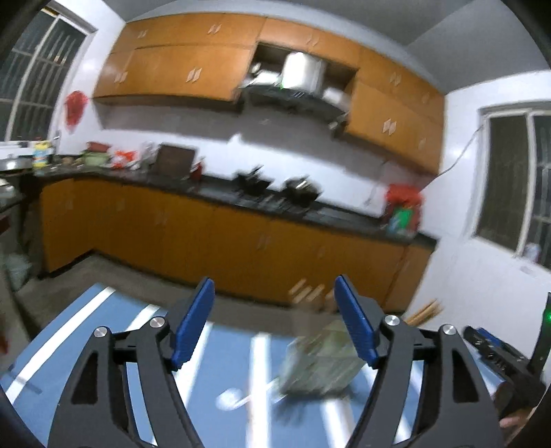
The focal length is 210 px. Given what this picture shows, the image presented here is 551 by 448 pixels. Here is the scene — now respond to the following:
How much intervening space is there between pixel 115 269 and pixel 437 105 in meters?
3.477

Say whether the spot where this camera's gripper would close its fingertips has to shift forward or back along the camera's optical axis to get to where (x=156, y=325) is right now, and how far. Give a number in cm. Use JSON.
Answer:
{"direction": "back", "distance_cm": 5.7}

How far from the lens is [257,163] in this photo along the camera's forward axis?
1.906 m

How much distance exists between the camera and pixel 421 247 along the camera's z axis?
1.577m

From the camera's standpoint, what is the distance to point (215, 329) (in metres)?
0.424

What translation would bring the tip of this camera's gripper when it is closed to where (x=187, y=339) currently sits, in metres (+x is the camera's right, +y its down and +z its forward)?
(-0.038, 0.016, -0.053)

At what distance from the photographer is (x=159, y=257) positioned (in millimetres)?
1454

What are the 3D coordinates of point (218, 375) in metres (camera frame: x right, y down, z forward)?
(-0.103, 0.276, 0.305)

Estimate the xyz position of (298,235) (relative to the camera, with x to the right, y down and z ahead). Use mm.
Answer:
(166, 80, 1479)

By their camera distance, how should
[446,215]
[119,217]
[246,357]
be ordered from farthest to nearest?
[446,215]
[119,217]
[246,357]

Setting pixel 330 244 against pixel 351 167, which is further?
pixel 351 167

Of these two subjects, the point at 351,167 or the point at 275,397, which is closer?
the point at 275,397

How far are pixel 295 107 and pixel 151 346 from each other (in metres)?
1.854

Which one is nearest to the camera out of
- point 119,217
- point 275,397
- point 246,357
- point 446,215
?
point 275,397

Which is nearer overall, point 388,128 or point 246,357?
point 246,357

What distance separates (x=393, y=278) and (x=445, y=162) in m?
1.298

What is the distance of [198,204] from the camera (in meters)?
1.383

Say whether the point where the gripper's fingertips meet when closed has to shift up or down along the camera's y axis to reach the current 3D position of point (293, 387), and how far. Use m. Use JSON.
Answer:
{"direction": "down", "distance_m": 0.249}

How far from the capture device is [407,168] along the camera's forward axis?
1.954 meters

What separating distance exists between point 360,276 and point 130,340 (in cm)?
174.8

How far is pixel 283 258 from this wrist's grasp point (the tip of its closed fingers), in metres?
1.400

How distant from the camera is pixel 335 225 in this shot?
1.483 m

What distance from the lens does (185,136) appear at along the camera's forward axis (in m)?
1.800

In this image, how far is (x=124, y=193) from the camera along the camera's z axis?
132.0 cm

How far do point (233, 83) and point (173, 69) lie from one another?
0.590 meters

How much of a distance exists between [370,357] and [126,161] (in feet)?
7.607

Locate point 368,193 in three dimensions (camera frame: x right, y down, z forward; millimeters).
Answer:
(964, -314, 2030)
